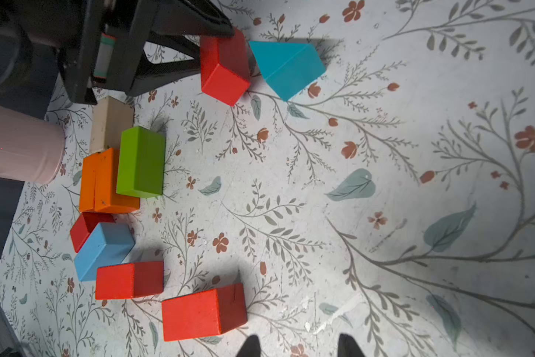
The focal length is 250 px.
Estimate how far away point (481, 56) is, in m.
0.145
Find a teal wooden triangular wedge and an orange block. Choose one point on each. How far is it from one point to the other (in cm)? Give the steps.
Teal wooden triangular wedge: pixel (289, 63), depth ≈ 17.2 cm
Orange block: pixel (90, 161), depth ≈ 27.4 cm
Difference in the image plane ≈ 22.9 cm
Depth difference = 27.4 - 17.2 = 10.2 cm
Straight-line distance = √(difference in the image plane² + depth difference²) = √(22.9² + 10.2²) = 25.1 cm
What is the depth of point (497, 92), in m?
0.139
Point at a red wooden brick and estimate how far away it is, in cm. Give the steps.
Pixel: (206, 313)
Edge pixels: (162, 323), (245, 305)
Apparent span = √((245 - 162)² + (323 - 305)²) = 85 px
Real span ≈ 6.4 cm
Depth = focal length · real span / apparent span = 250 · 6.4 / 85 = 18.8 cm
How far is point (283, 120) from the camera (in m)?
0.201
